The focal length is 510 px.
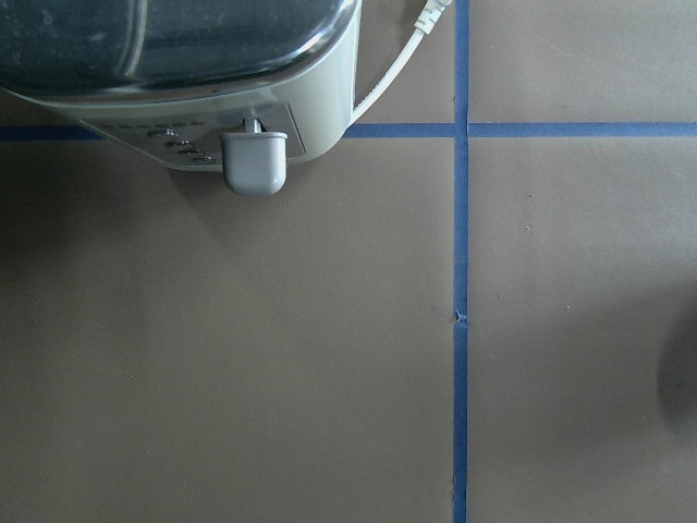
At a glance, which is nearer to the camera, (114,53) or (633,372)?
(114,53)

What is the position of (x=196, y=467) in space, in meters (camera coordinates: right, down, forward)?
(-0.111, 0.148, 0.367)

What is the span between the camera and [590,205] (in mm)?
360

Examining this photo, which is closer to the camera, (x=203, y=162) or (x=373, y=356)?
(x=203, y=162)

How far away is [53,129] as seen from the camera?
356mm

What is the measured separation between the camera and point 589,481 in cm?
36.8

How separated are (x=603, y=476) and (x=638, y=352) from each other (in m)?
0.09

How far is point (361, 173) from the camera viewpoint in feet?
1.18

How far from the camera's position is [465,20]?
1.161 feet

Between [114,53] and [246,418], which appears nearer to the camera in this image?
[114,53]

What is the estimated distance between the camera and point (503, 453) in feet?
1.21

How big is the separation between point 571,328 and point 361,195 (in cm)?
17.8

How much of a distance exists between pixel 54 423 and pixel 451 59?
385 mm

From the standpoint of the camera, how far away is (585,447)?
36.7cm

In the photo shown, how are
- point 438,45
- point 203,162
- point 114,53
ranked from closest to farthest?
point 114,53, point 203,162, point 438,45

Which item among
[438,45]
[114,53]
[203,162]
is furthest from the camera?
[438,45]

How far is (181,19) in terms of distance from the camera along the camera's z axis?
0.17 meters

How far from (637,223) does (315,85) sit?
0.28 meters

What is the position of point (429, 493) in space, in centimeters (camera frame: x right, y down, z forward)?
(5.9, 16.6, 36.8)

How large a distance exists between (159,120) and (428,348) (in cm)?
23.9

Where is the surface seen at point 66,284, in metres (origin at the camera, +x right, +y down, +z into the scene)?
(-0.201, 0.015, 0.361)

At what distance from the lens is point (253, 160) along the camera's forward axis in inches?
8.54

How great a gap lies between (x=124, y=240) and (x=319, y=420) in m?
0.19
